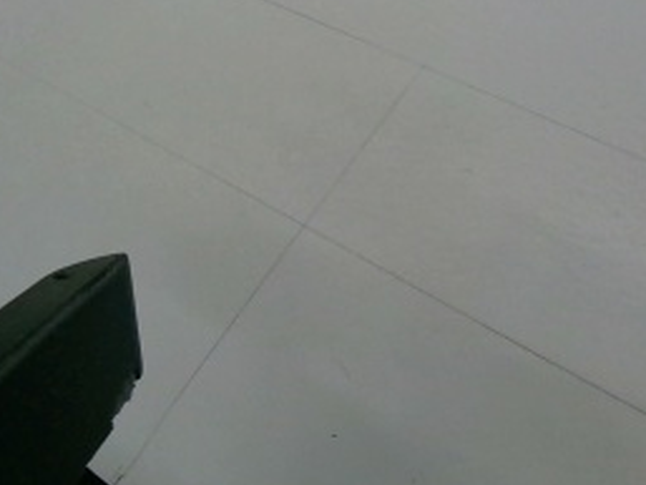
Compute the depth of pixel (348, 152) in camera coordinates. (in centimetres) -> Approx. 22.4cm
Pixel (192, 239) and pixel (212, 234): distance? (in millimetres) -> Approx. 8mm
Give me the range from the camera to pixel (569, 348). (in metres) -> Approx. 0.181m
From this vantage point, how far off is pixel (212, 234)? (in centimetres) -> Approx. 21.4cm
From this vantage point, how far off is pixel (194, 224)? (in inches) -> Approx. 8.5in
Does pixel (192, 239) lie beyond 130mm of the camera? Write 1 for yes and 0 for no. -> 1
